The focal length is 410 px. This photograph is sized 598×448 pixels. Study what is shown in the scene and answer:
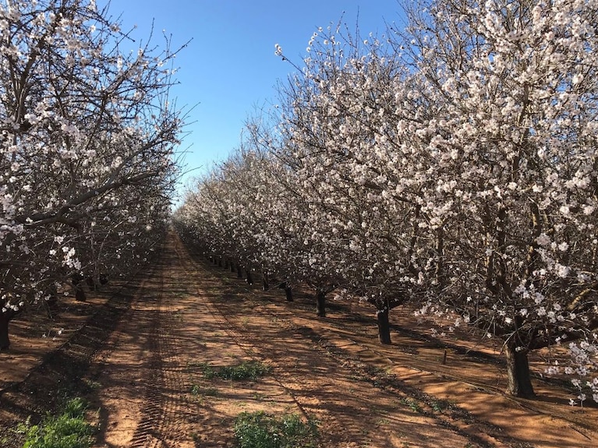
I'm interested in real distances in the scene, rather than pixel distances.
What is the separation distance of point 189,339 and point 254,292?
10312mm

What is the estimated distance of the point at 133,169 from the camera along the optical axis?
318 inches

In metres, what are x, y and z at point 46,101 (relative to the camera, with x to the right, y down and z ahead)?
(-3.87, -1.88, 6.34)

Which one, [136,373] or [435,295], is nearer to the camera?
[435,295]

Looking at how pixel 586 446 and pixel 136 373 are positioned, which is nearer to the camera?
pixel 586 446

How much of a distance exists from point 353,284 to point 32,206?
8279mm

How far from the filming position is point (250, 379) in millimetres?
9296

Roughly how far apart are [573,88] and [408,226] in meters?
4.36

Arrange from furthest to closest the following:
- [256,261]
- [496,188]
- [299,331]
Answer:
[256,261]
[299,331]
[496,188]

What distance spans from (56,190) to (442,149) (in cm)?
746

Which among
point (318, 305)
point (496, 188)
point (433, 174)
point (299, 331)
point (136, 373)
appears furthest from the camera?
point (318, 305)

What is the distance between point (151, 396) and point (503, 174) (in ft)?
26.2

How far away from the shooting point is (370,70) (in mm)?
10596

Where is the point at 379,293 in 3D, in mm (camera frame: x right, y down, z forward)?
(2194, 1895, 11291)

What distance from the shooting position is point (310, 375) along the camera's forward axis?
31.7 feet

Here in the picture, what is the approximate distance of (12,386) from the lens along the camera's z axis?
891cm

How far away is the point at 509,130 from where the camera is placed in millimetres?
6495

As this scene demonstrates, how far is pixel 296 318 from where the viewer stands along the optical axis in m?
16.5

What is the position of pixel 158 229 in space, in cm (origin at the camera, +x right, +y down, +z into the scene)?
(-1080, 42, 3182)

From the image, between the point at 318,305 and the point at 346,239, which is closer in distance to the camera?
the point at 346,239

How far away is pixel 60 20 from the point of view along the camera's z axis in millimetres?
5314

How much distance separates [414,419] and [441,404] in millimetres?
1032

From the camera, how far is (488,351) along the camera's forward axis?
41.3ft
